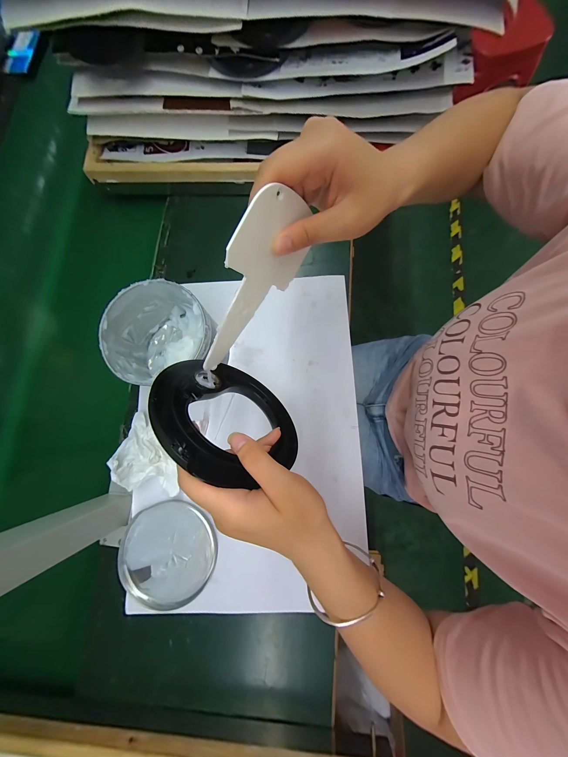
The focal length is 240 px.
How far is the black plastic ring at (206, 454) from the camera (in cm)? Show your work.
Edge pixels: (150, 424), (294, 425)
Real size ≈ 12.8 cm
Size in pixels = sqrt((294 - 150)^2 + (425 - 424)^2) = 144 px
Depth = focal length * real size / size in pixels = 240 * 12.8 / 144 = 21.3 cm
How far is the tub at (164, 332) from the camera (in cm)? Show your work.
Edge pixels: (102, 357), (202, 306)
Real size ≈ 15.6 cm
Size in pixels = sqrt((202 - 102)^2 + (357 - 306)^2) = 112 px
Depth = focal length * real size / size in pixels = 240 * 15.6 / 112 = 33.4 cm
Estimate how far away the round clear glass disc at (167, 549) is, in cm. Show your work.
Edge pixels: (167, 499), (167, 611)
Real size ≈ 15.6 cm
Size in pixels = 611 - 499 = 112 px
Depth = focal length * real size / size in pixels = 240 * 15.6 / 112 = 33.4 cm
